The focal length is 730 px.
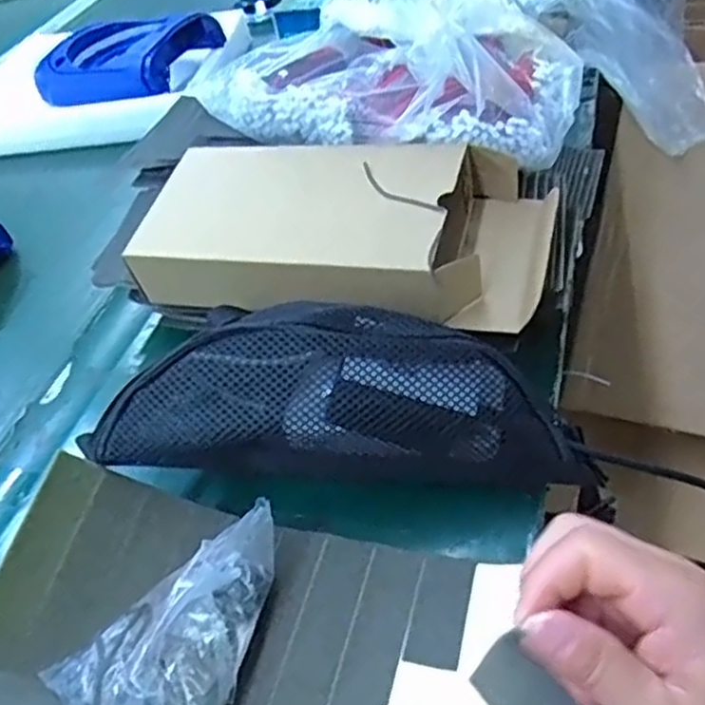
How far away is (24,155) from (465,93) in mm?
612

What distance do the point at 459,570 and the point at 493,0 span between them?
0.395 m

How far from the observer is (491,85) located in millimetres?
498

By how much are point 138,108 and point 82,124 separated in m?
0.074

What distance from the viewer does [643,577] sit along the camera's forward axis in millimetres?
257

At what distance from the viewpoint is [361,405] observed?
0.428 meters

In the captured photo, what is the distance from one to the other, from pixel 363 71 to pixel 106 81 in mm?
463

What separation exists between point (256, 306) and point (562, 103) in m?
0.265

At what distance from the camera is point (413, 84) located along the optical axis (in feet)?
1.715

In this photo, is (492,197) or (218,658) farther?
(492,197)

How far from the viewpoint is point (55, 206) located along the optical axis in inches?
34.68

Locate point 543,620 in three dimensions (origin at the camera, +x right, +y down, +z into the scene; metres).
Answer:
(0.067, 0.095, 0.258)

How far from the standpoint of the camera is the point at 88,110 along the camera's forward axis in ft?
2.861

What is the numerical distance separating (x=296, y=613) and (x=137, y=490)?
0.397 feet

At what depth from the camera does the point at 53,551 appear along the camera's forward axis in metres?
0.408

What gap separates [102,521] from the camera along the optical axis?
425mm

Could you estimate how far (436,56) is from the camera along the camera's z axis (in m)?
0.493

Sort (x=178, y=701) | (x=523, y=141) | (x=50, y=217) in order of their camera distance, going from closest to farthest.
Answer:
(x=178, y=701) < (x=523, y=141) < (x=50, y=217)

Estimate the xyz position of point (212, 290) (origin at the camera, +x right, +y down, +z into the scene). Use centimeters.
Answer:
(-10.1, -4.5, 52.3)

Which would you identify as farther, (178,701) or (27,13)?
(27,13)

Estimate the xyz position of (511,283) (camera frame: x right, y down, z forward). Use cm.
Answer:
(10.6, -4.6, 48.6)

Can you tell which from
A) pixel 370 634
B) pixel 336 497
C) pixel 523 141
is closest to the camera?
pixel 370 634

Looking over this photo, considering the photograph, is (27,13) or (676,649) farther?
(27,13)
